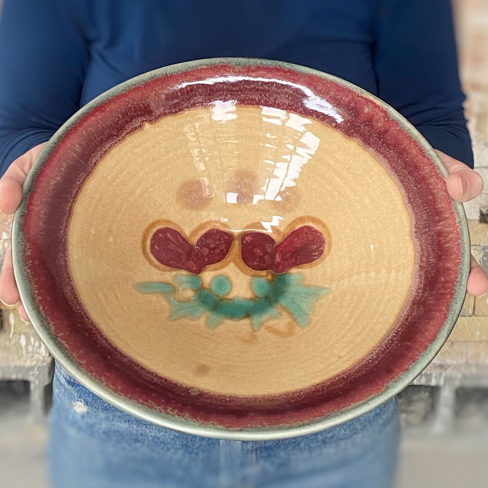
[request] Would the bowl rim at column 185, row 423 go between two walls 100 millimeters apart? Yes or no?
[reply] No.
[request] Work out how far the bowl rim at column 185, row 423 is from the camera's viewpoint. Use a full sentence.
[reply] From the viewpoint of this photo, the bowl rim at column 185, row 423 is 473 millimeters away.
